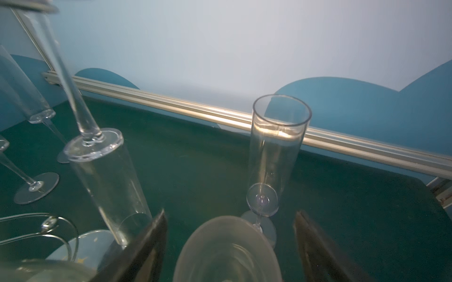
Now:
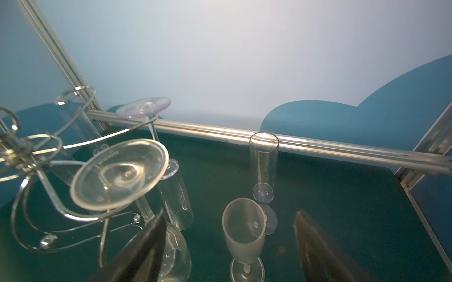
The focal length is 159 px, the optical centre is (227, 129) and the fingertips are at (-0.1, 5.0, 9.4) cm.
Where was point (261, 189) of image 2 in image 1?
[261, 192]
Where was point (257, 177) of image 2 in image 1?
[258, 175]
